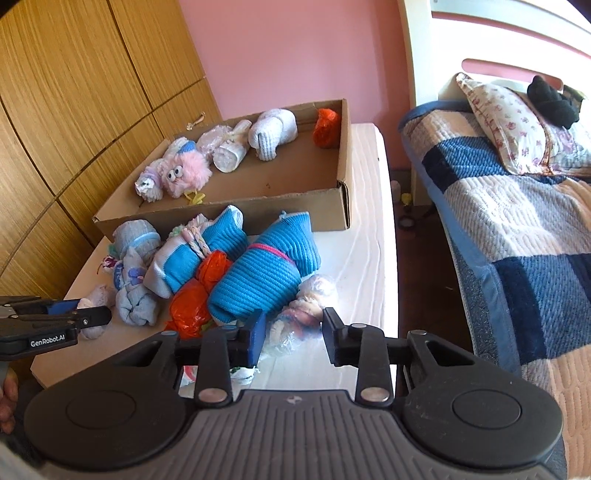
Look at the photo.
> Which of the bright blue knitted roll at 262,273 and the bed at 517,229 is at the front, depth-wise?
the bright blue knitted roll
> Please tell me the depth of the spot at 390,60 as seen from the camera.
about 660 millimeters
> The spot at 113,154 or the spot at 158,90: which one is nearer the camera?
the spot at 113,154
> closer one? the spot at 385,27 / the spot at 339,254
the spot at 339,254
> So how far away from us is the spot at 355,244 in this picture?
about 228 millimeters
> Please tell me the depth of the spot at 183,104 as seen from the camera.
about 673 millimeters
> Distance of the bright blue knitted roll at 262,273 relative to the bed at 517,229?
about 430 millimeters
